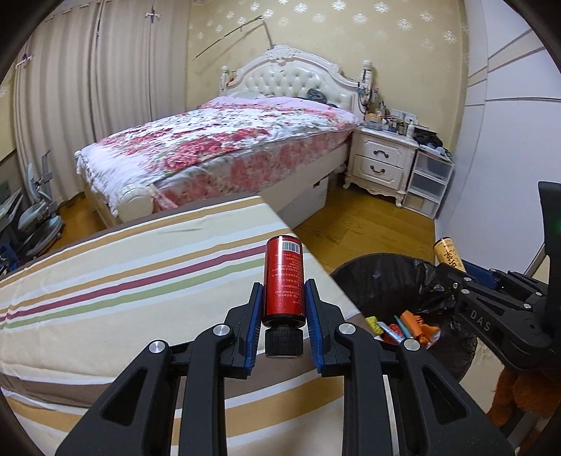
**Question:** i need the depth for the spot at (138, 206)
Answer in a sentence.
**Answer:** From where the picture was taken, the spot at (138, 206) is about 15.5 in away.

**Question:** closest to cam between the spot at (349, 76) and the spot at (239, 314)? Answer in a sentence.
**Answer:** Looking at the spot at (349, 76) and the spot at (239, 314), what sits nearer the lens is the spot at (239, 314).

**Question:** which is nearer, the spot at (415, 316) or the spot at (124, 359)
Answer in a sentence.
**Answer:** Between the spot at (415, 316) and the spot at (124, 359), the lens is nearest to the spot at (124, 359).

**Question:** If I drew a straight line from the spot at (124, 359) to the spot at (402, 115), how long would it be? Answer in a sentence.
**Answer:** The 3D distance between the spot at (124, 359) and the spot at (402, 115) comes to 87.7 in.

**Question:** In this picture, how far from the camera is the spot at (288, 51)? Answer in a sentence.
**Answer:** The spot at (288, 51) sits 64.6 in from the camera.

